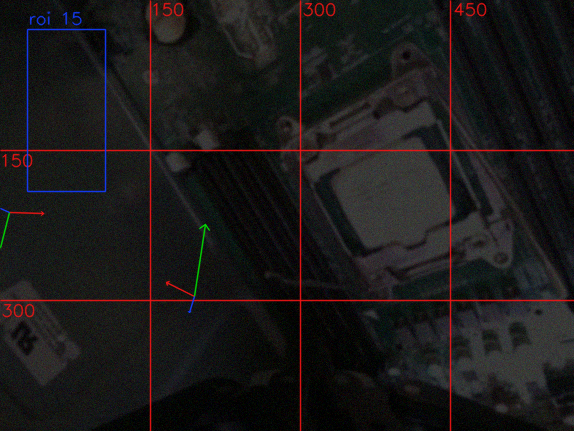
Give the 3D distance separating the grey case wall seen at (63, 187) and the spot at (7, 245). 3.4 cm
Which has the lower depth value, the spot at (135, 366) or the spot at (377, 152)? the spot at (135, 366)
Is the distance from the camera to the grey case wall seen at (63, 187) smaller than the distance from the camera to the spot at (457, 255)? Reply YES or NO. YES
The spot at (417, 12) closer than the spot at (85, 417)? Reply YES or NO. NO
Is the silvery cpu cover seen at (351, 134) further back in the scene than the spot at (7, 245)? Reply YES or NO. YES
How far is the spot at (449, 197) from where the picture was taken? 16.9 cm
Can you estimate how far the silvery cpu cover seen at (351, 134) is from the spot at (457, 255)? 7.0 cm
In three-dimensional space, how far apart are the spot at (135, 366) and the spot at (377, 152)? 12.6 cm
